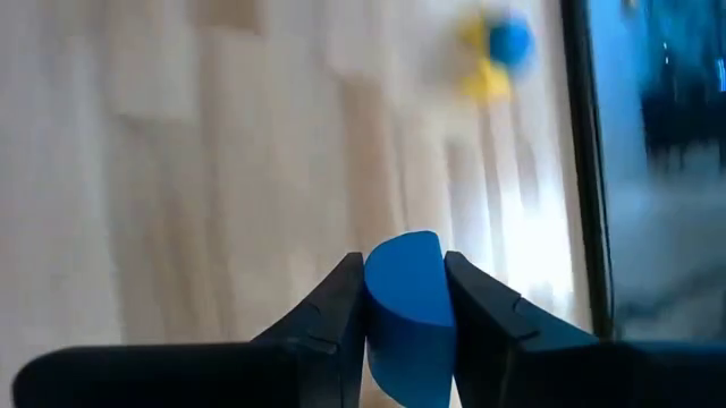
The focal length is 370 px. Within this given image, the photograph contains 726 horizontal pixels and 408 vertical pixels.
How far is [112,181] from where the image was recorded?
17.9 centimetres

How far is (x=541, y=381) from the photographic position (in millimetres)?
51

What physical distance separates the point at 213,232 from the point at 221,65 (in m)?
0.094

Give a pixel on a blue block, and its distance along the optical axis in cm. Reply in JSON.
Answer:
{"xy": [407, 297], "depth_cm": 8.4}

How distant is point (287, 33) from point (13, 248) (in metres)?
0.177

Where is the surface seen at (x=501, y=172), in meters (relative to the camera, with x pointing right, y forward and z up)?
(0.116, 0.326, 0.028)

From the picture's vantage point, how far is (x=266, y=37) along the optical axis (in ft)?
0.726

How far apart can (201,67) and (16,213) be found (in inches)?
4.29

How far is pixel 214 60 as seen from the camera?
20.6 cm

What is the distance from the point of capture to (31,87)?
0.539 feet

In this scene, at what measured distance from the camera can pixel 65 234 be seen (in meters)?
0.168

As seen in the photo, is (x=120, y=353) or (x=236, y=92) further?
(x=236, y=92)

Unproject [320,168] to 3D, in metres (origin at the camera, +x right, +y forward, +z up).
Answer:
(-0.032, 0.236, 0.023)

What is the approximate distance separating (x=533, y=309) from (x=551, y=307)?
32.7 cm

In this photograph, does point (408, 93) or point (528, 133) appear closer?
point (408, 93)

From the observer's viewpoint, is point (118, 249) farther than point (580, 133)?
No

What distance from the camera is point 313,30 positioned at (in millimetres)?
238

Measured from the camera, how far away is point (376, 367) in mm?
90
